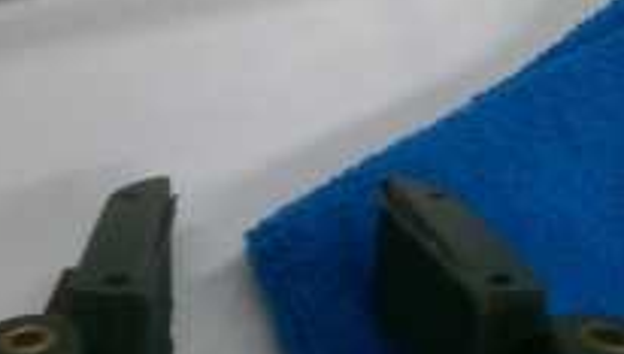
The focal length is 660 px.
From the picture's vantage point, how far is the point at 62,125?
0.121 meters

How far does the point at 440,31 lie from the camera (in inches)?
6.79

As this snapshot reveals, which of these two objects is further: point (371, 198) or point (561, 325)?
point (371, 198)

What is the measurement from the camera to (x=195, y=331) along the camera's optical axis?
0.113m

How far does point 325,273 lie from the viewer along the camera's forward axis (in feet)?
0.335

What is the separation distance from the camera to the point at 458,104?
16.3 cm

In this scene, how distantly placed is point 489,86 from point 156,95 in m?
0.084

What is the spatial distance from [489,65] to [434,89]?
0.020m

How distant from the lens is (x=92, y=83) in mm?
128

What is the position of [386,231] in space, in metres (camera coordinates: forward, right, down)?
(0.097, 0.010, 0.008)

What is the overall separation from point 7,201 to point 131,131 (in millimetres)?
28

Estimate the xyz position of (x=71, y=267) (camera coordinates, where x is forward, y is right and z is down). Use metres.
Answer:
(0.109, -0.042, 0.016)

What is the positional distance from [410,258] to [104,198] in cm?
5.8

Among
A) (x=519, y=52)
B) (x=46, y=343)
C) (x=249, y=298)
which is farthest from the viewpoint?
(x=519, y=52)

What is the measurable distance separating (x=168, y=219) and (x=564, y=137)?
0.304ft

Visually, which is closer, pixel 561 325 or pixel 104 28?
pixel 561 325

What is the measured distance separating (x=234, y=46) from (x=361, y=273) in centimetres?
6.5

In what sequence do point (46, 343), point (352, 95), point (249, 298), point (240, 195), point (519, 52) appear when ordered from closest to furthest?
1. point (46, 343)
2. point (249, 298)
3. point (240, 195)
4. point (352, 95)
5. point (519, 52)

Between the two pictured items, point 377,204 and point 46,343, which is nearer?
point 46,343

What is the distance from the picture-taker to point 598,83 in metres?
0.156

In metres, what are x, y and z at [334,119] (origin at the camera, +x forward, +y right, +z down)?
(0.146, 0.004, -0.012)

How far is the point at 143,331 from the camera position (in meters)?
0.069

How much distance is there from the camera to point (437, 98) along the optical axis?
16.1cm
